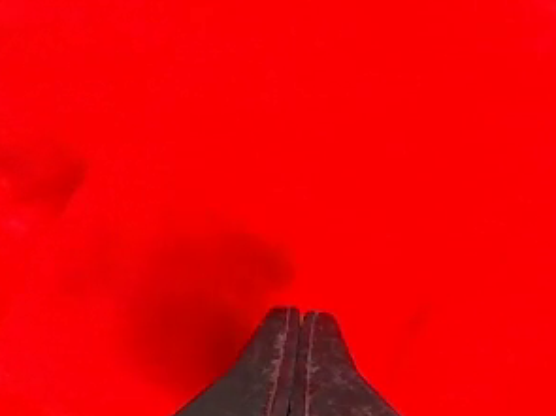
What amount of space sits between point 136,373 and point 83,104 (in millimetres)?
63

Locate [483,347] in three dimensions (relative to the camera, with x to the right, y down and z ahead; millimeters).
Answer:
(49, 34, 173)

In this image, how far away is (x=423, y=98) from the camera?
0.155m

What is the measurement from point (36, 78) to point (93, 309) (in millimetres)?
52

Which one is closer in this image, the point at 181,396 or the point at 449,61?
the point at 449,61

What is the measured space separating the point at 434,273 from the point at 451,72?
0.046 metres

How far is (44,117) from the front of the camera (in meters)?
0.155

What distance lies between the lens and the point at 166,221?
162 millimetres

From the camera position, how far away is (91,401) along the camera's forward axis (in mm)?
175

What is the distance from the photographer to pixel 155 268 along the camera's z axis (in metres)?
0.165

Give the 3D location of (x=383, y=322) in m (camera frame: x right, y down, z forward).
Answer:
(0.025, 0.027, 0.171)

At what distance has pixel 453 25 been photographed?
0.494 feet

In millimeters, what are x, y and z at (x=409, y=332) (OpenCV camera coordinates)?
(31, 30, 172)

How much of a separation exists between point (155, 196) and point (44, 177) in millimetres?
24

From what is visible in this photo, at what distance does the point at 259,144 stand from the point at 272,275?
0.030 m

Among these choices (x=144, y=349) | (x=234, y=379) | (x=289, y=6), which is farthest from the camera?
(x=144, y=349)

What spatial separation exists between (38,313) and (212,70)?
0.067 m

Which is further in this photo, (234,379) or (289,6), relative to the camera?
(289,6)

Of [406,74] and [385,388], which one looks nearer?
[406,74]

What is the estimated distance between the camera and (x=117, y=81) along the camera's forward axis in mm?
154

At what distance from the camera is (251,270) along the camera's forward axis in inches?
6.56

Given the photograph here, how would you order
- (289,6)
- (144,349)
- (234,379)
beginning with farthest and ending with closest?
1. (144,349)
2. (289,6)
3. (234,379)

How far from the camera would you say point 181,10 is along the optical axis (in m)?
0.150
